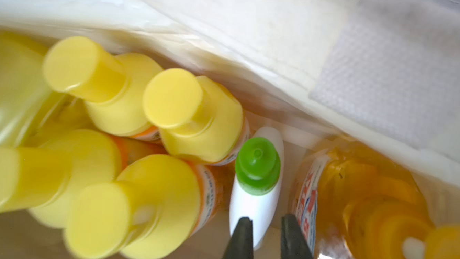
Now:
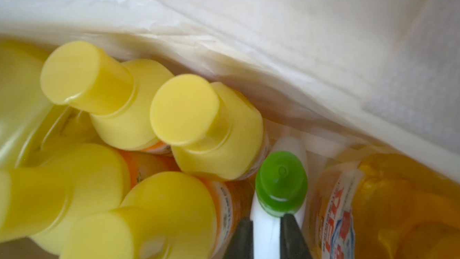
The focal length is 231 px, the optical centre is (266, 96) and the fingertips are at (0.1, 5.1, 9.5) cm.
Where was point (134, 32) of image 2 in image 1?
[128, 30]
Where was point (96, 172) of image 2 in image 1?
[90, 155]
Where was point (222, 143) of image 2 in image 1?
[205, 128]
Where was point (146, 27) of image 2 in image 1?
[139, 26]
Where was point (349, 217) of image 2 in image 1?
[315, 194]
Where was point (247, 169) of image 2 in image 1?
[228, 153]
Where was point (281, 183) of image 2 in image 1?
[257, 164]
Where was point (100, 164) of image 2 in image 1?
[94, 148]
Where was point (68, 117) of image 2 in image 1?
[63, 105]
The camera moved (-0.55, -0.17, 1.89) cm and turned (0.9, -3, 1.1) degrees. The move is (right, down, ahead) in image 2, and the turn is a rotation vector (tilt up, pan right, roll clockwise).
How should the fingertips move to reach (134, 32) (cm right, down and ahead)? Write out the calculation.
Match in image 1: (128, 30)
Lens distortion: small
With the camera's turn undone = (128, 30) rotated by (-0.9, 3, -1.1) degrees = (143, 38)
Shift in x = 143 − 134 = 9 px, too small to triangulate
Depth ≈ 10.7 cm
Right of the camera ≈ -6.1 cm
Down from the camera ≈ -2.8 cm
Offset = (right, down, depth) − fingertips = (-6.1, -2.8, 10.7) − (0.1, 5.1, 9.5) = (-6.2, -7.9, 1.2) cm
Between the fingers? no
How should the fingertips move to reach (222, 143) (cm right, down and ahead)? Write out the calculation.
Match in image 1: (205, 128)
Lens distortion: small, but non-square pixels can throw off triangulation
Depth ≈ 10.8 cm
Right of the camera ≈ -2.1 cm
Down from the camera ≈ 2.0 cm
Offset = (right, down, depth) − fingertips = (-2.1, 2.0, 10.8) − (0.1, 5.1, 9.5) = (-2.2, -3.1, 1.3) cm
Between the fingers? no
